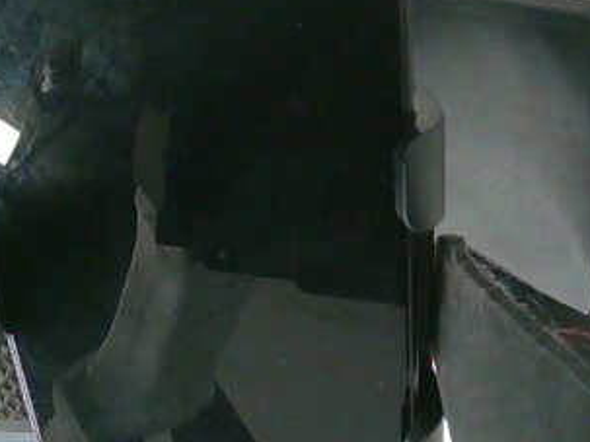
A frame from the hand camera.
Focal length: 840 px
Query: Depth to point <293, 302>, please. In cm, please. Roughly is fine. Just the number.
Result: 13
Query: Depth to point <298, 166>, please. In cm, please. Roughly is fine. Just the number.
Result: 12
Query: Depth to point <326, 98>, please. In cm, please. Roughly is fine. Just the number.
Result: 12
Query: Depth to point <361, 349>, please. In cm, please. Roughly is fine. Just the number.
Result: 14
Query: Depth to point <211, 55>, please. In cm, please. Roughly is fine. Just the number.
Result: 11
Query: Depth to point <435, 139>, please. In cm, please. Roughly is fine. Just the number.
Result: 12
